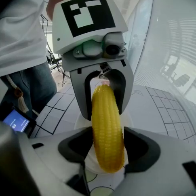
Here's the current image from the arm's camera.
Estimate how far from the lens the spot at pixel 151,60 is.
0.437 metres
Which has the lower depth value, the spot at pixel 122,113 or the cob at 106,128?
the cob at 106,128
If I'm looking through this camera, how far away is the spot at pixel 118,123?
0.104 metres
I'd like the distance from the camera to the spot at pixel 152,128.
0.112 metres
